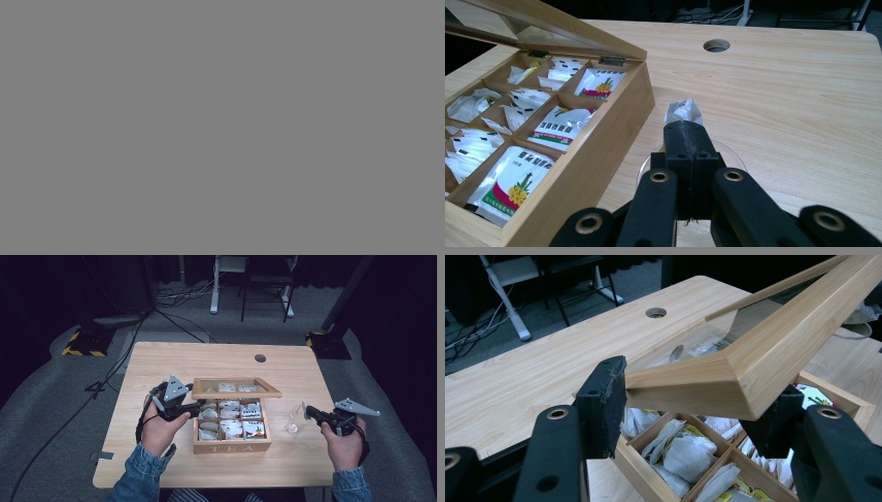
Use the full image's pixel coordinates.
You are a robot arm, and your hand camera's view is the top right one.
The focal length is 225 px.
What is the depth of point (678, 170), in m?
0.08
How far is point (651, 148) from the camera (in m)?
0.28
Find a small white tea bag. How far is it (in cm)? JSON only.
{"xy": [682, 110], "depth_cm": 17.0}
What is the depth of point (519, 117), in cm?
25.1
